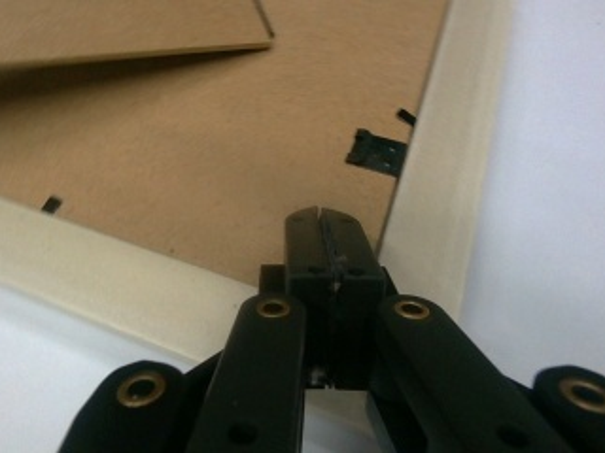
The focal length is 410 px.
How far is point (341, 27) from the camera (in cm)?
17.8
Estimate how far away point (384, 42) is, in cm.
17.2
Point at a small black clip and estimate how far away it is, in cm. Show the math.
Location: (373, 153)
Edges: (351, 145), (403, 162)
Span in the image = √((403 - 351)² + (162 - 145)²) = 55 px
Actual span ≈ 1.8 cm
Depth = focal length × actual span / span in the image = 410 × 1.8 / 55 = 13.4 cm
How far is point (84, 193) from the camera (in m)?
0.13
